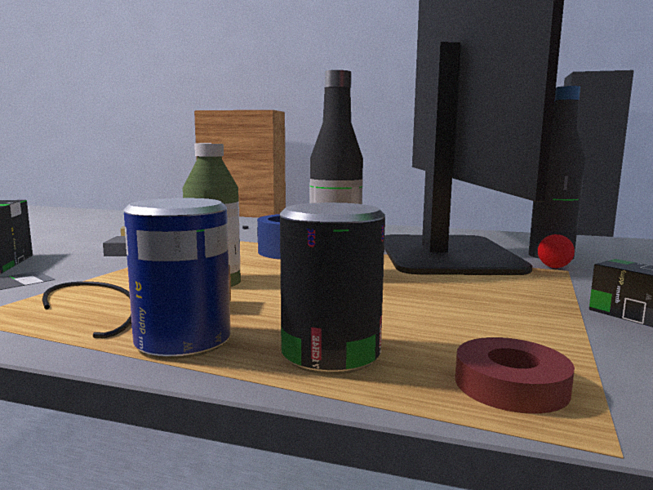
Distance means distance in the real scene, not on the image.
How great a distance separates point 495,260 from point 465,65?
0.799 feet

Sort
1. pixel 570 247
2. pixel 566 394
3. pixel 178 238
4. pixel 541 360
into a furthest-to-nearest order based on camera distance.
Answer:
pixel 570 247
pixel 178 238
pixel 541 360
pixel 566 394

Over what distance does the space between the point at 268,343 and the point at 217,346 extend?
0.04 m

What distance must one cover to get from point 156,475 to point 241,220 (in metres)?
0.81

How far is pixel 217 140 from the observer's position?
261.8cm

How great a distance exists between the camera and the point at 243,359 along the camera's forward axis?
367mm

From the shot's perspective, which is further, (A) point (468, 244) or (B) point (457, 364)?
(A) point (468, 244)

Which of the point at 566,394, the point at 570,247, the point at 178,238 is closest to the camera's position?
the point at 566,394

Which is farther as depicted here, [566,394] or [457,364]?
[457,364]

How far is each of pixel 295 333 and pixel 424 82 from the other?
25.26 inches

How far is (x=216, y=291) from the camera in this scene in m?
0.37

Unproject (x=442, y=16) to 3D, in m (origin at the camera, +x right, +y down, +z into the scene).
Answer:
(0.169, -0.331, 0.732)

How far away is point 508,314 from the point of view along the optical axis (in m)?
0.47

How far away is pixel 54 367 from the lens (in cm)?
35.2

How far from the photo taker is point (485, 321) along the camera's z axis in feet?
1.48

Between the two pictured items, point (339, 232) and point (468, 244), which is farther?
point (468, 244)

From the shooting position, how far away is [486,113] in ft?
1.75

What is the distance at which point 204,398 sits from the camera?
31.3 cm

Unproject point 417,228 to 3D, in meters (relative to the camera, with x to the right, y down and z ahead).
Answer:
(0.170, -0.031, 0.943)

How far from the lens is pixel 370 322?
13.55 inches

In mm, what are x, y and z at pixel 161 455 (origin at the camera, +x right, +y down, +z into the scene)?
(-474, 602, 1445)

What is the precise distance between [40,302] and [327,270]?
0.33 m

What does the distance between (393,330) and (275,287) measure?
0.17m
